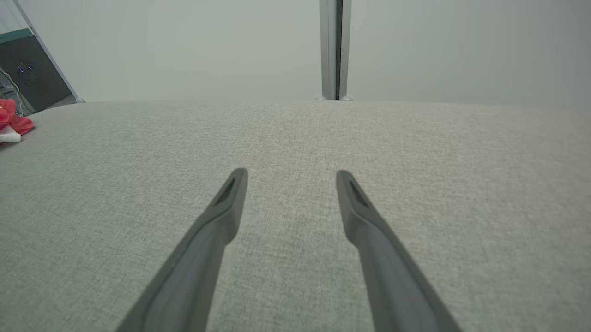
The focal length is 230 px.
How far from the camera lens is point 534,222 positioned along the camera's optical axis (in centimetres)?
12.9

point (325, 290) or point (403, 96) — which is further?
point (403, 96)

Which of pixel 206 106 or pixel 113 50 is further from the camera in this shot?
pixel 113 50

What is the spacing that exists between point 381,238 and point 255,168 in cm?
13.5

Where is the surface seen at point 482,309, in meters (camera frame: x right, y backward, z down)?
(0.086, -0.099, 0.067)

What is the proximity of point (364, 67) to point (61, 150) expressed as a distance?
0.557 meters

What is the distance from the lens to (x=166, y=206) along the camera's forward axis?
0.165 m

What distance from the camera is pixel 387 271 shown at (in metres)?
0.063

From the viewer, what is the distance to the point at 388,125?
234mm

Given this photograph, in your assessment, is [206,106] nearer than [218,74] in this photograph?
Yes

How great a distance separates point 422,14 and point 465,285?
1.675 feet

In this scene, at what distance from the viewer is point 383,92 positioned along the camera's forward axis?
550 mm

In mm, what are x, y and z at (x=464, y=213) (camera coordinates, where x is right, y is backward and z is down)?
(106, -139, 31)

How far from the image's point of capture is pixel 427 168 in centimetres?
17.2

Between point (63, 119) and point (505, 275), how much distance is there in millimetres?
564

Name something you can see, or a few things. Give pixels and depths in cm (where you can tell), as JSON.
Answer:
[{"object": "grey upright post", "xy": [331, 46], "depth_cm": 52.4}, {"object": "garment", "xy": [9, 121]}]

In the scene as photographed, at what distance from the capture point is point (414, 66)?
496 millimetres

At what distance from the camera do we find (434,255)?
12.0cm
